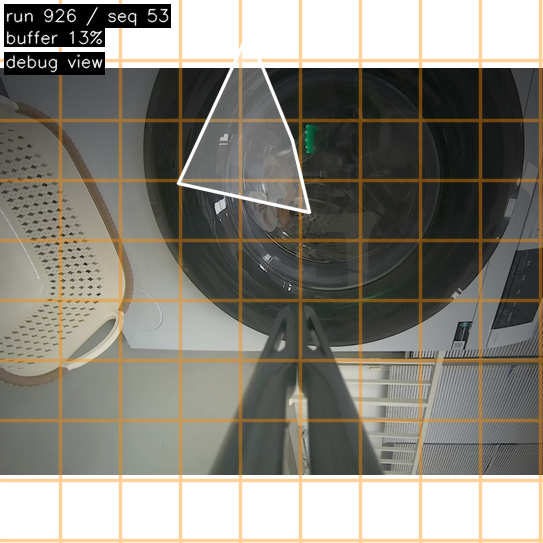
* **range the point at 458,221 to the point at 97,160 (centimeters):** 50.2
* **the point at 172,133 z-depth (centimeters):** 33.7
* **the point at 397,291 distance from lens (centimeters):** 38.9
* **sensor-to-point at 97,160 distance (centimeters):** 41.0
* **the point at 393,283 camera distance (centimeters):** 39.1
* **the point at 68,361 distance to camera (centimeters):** 35.4
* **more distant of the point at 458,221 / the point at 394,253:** point at 394,253
